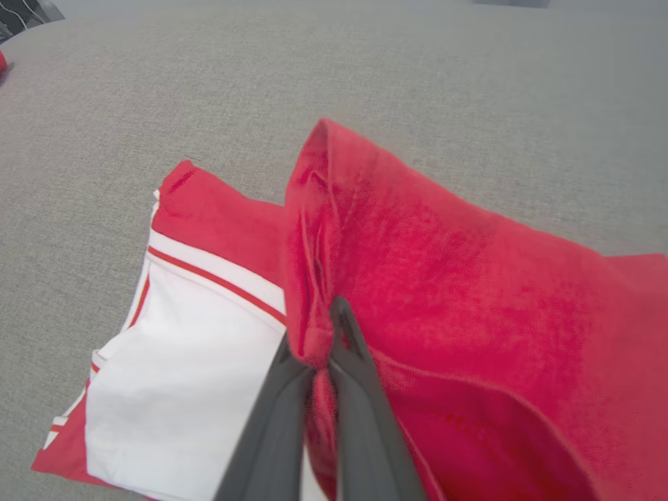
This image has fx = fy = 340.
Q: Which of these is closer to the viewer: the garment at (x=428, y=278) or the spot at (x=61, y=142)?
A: the garment at (x=428, y=278)
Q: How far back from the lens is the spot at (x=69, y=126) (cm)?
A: 27 centimeters
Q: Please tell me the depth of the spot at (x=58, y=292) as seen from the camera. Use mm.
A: 203 millimeters
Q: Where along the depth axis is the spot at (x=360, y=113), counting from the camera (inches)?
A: 9 inches
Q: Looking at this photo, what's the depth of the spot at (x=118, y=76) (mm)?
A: 301 millimeters
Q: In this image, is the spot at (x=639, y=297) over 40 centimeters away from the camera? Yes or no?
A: no
